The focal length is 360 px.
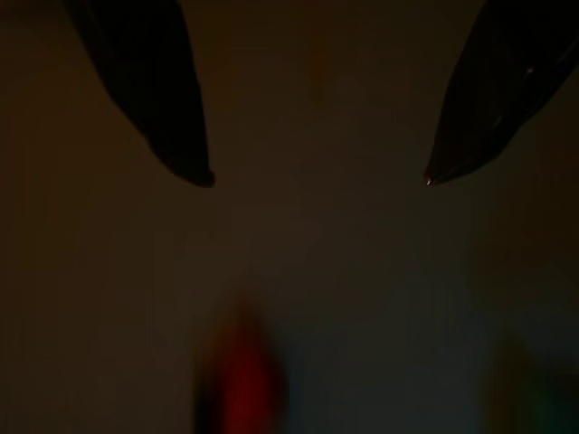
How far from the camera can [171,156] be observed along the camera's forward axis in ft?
0.288
